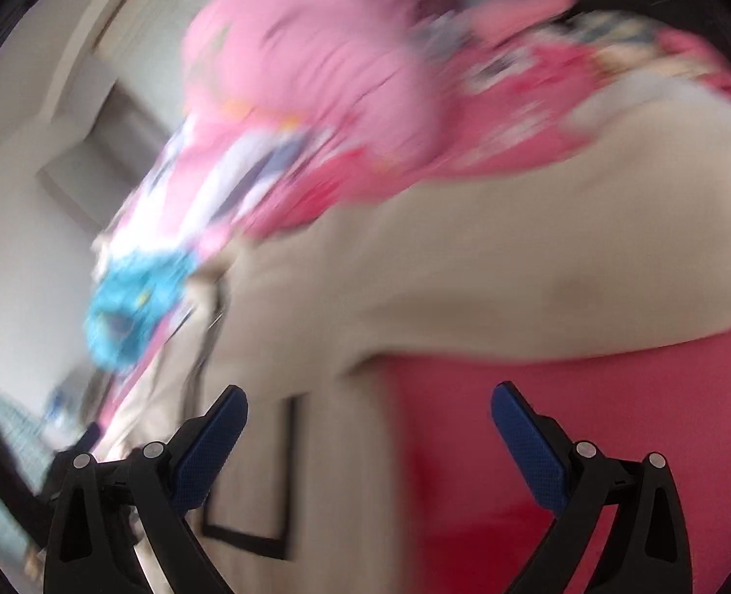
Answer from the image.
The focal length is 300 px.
What's nearer the camera in this picture, point x=229, y=445 or point x=455, y=408? Answer in JSON.

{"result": "point x=229, y=445"}

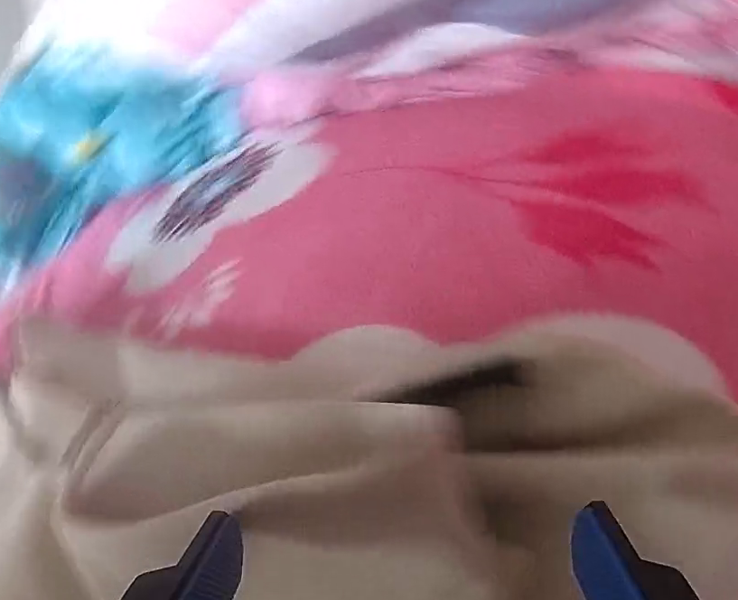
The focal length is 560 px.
What's nearer the camera in this picture, point x=1, y=323 or point x=658, y=285? Answer in JSON.

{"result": "point x=658, y=285"}

